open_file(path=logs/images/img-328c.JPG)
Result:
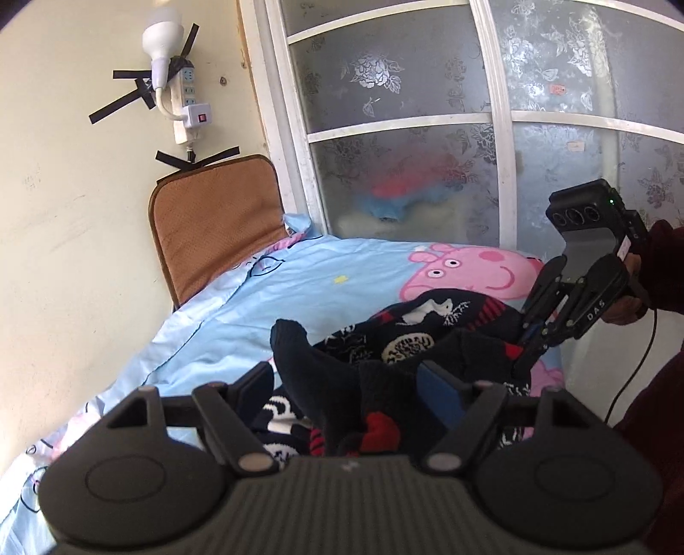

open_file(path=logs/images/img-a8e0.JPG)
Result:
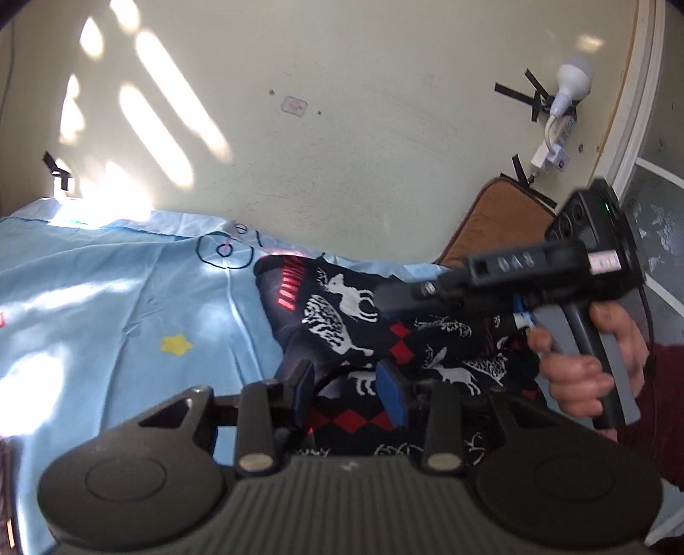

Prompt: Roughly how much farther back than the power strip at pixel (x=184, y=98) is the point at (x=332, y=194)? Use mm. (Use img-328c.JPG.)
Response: The front-to-back separation from the power strip at pixel (x=184, y=98) back to the point at (x=332, y=194) is 278 mm.

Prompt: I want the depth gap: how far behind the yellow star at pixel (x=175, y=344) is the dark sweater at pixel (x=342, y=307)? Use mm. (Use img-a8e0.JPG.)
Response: The range offset of the dark sweater at pixel (x=342, y=307) beyond the yellow star at pixel (x=175, y=344) is 69 mm.

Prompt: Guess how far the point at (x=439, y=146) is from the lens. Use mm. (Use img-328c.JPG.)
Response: The depth at the point at (x=439, y=146) is 569 mm.

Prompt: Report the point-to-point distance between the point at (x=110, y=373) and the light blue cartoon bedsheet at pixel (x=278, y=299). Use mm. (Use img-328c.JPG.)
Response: Between the point at (x=110, y=373) and the light blue cartoon bedsheet at pixel (x=278, y=299), the distance is 327 mm.

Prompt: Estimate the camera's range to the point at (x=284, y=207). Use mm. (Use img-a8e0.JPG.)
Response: The point at (x=284, y=207) is at a depth of 488 mm.

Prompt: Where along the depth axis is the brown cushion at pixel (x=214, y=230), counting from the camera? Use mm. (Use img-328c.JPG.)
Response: From where the picture was taken, the brown cushion at pixel (x=214, y=230) is about 555 mm away.

